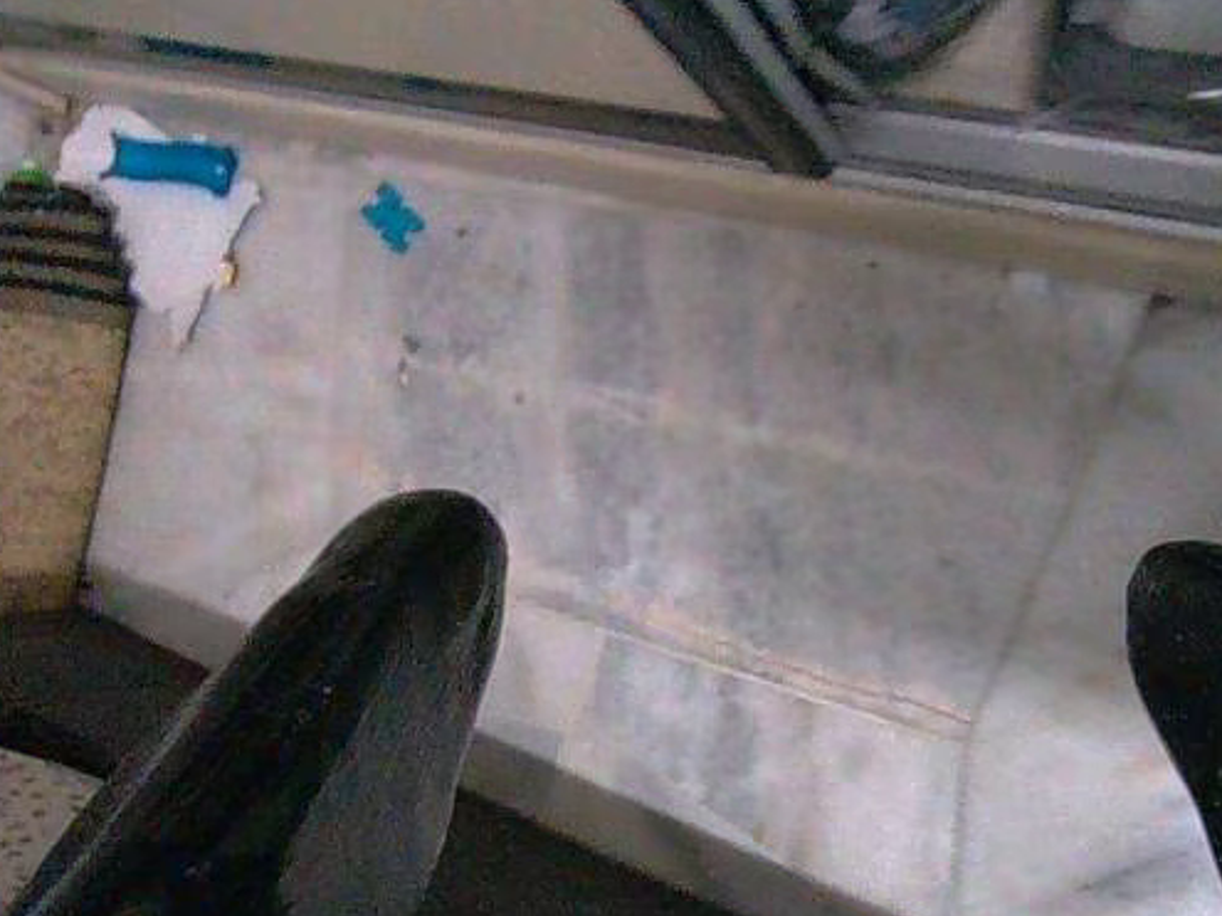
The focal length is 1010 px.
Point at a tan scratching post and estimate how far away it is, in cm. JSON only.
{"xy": [38, 433], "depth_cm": 85.2}
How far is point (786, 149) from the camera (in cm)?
61.7
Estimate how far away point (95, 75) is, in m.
0.869
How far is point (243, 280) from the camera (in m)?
0.877
